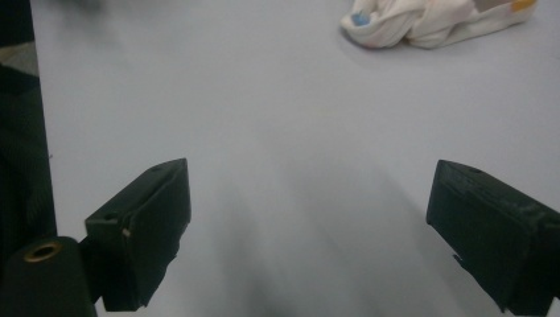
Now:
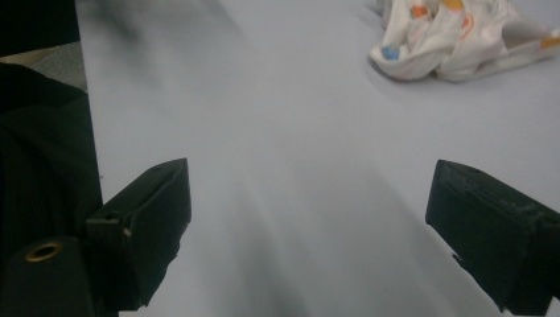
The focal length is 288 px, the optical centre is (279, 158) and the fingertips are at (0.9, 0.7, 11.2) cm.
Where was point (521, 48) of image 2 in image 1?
[491, 10]
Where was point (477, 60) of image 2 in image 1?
[448, 22]
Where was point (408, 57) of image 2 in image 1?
[378, 21]
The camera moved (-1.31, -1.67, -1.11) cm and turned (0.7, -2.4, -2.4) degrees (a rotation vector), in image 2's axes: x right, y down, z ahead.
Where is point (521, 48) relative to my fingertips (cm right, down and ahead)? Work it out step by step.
In image 1: (491, 10)
Lens distortion: small
Corrected for the turn = (491, 10) rotated by (-0.7, 2.4, 2.4) degrees = (515, 19)
Disparity in y = 19 − 48 = -29 px
Pixels from centre = 19 − 158 = -139 px
Depth = (focal length × move down − pixels from centre × move ahead) / disparity = (288 × (-1.67) − (-139) × (-1.11)) / (-29) = (-480.96 − 154.29) / (-29) = -635.25 / (-29) = 21.9 cm
Right of the camera = (x − centre x) × depth / focal length = (521 − 279) × 21.9 / 288 = 18.4 cm
Down from the camera = (y − centre y) × depth / focal length = (48 − 158) × 21.9 / 288 = -8.4 cm
From the fingertips = (right, down, depth) − fingertips = (18.4, -8.4, 21.9) − (0.9, 0.7, 11.2) = (17.5, -9.1, 10.7) cm
If I closed now, would that point be between the fingertips? no
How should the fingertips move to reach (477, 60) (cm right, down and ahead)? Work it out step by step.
In image 1: (448, 22)
Lens distortion: small
Corrected for the turn = (448, 22) rotated by (-0.7, 2.4, 2.4) degrees = (469, 30)
Disparity in y = 30 − 60 = -30 px
Pixels from centre = 30 − 158 = -128 px
Depth = (focal length × move down − pixels from centre × move ahead) / disparity = (288 × (-1.67) − (-128) × (-1.11)) / (-30) = (-480.96 − 142.08) / (-30) = -623.04 / (-30) = 20.8 cm
Right of the camera ≈ 14.4 cm
Down from the camera ≈ -7.2 cm
From the fingertips = (right, down, depth) − fingertips = (14.4, -7.2, 20.8) − (0.9, 0.7, 11.2) = (13.5, -7.9, 9.6) cm
If I closed now, would that point be between the fingertips? no
